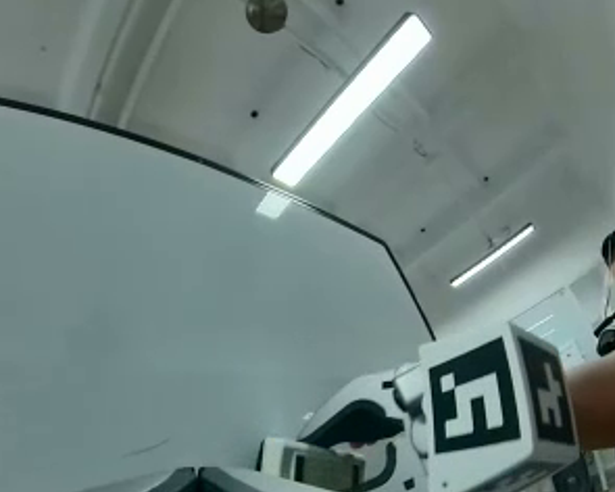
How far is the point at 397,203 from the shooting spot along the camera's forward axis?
12.708ft

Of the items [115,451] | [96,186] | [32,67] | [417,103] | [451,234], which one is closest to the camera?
[115,451]

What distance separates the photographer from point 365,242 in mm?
795

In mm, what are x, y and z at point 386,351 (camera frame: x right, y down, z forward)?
(140, 171, 534)

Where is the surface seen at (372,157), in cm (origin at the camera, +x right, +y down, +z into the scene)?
(63.5, -85.1, 323.7)

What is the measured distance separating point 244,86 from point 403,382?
2.609m

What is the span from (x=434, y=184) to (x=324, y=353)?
368.6 cm

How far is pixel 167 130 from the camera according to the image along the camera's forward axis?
2.379 m

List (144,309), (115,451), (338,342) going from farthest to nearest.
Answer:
(338,342) > (144,309) > (115,451)

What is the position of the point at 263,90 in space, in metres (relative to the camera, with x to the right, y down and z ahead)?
(-0.281, -1.234, 2.486)

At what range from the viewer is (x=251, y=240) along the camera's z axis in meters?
0.463

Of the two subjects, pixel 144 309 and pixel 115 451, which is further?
pixel 144 309

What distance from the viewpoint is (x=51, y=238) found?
23.9 centimetres

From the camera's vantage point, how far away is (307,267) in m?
0.521

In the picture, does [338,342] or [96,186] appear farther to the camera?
[338,342]

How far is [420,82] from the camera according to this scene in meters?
2.689

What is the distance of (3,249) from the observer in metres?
0.196

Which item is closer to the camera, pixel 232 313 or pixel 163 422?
pixel 163 422

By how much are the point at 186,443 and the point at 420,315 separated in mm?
657

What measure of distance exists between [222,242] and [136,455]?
28.8cm

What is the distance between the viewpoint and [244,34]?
2.097 metres

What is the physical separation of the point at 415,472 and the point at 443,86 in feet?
10.576

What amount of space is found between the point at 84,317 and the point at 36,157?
9.26 inches
